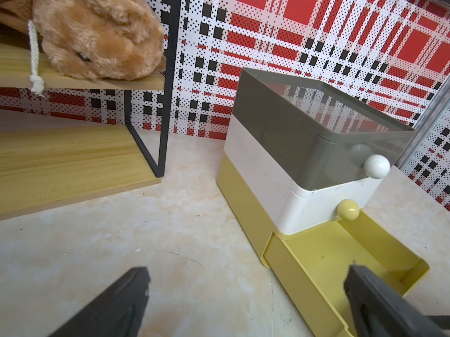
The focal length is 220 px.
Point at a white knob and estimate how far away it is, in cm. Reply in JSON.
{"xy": [376, 167], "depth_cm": 25.7}
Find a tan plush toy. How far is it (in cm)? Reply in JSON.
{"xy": [100, 27], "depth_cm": 20.5}
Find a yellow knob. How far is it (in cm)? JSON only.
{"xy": [348, 210], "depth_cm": 29.3}
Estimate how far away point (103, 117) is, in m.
0.520
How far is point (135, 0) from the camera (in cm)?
19.5
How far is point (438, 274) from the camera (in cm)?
40.3
